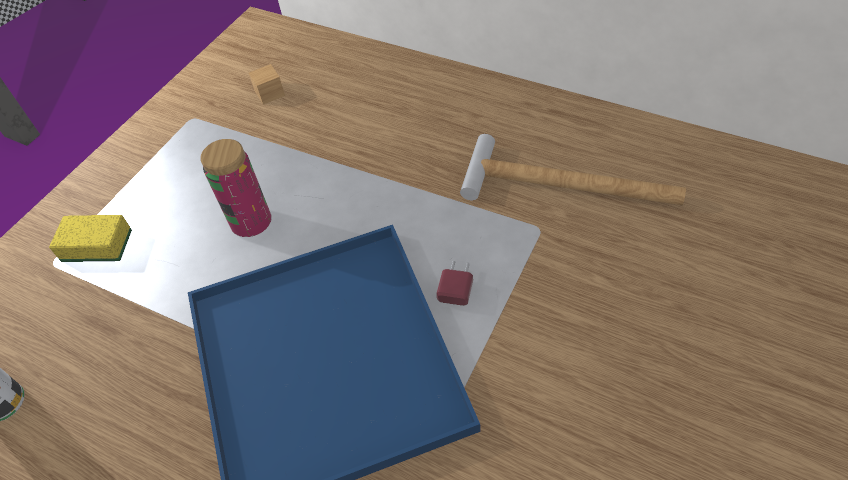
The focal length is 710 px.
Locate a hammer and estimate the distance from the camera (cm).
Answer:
[559,178], 99.5 cm

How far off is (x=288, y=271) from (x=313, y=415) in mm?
216

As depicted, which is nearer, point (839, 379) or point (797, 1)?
point (839, 379)

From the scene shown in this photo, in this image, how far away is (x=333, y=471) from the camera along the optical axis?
0.782 metres

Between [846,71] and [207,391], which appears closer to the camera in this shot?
[207,391]

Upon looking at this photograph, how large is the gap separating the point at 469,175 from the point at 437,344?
10.43 inches

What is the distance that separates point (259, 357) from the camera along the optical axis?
879mm

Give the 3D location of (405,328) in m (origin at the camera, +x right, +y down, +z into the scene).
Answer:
(-0.023, 0.111, 0.887)

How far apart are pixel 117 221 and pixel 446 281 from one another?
0.476m

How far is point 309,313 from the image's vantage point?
91.3cm

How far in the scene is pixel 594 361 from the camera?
2.760 ft

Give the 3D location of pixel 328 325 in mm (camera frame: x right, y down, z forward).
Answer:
(-121, 109, 899)

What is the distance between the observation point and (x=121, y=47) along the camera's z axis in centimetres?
283.4

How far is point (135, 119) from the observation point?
1.185 m

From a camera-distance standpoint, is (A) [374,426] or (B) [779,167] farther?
(B) [779,167]

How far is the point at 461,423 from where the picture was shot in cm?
80.4

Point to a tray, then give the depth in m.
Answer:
(326, 365), 0.864 m

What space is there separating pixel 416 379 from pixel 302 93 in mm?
574

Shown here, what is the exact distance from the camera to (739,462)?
754 mm
